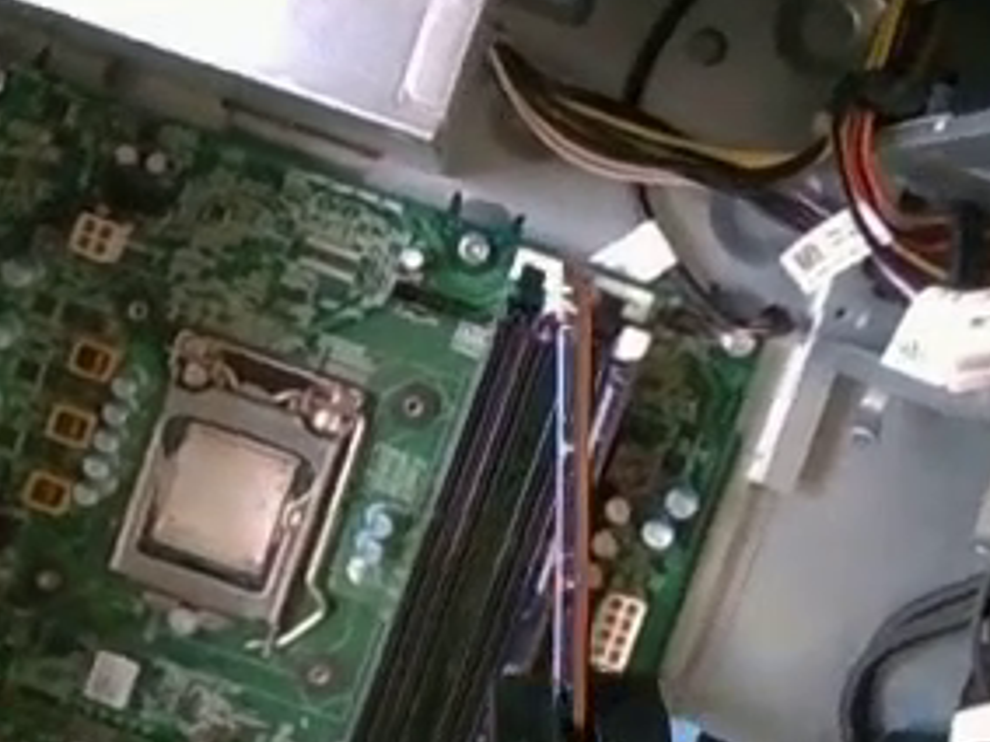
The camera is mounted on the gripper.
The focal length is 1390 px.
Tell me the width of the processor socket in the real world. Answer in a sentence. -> I'd put it at 4.9 cm.
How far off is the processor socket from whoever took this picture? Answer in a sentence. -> The processor socket sits about 35.5 cm away.
